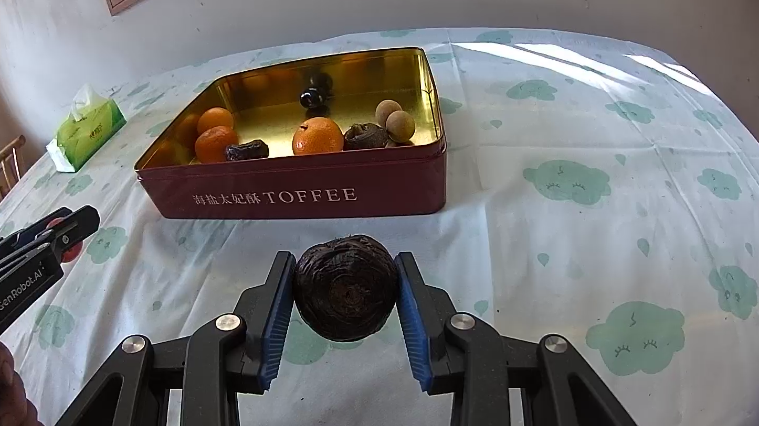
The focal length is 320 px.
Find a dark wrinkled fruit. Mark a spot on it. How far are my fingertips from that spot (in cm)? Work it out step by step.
Where the fingertips would meet: at (345, 268), depth ≈ 12.9 cm
Dark wrinkled fruit: at (344, 280), depth ≈ 10.3 cm
Ahead = object depth - fingertip depth = 10.3 - 12.9 = -2.6 cm
Right of the fingertips ≈ -0.1 cm
Down from the fingertips ≈ -0.3 cm
Total distance = sqrt(ahead^2 + right^2 + down^2) = sqrt((-2.6)^2 + (-0.1)^2 + (-0.3)^2) = 2.6 cm
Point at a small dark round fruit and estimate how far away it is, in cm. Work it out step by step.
Position in the image: (367, 135)
Edges: (344, 137), (387, 135)
Span in pixels = sqrt((387 - 344)^2 + (137 - 135)^2) = 43 px
True span ≈ 3.3 cm
Distance = focal length * true span / span in pixels = 320 * 3.3 / 43 = 24.6 cm
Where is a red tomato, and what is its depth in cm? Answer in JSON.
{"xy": [72, 253], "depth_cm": 14.8}
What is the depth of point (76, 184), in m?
0.344
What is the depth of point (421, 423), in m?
0.106
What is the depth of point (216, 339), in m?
0.068
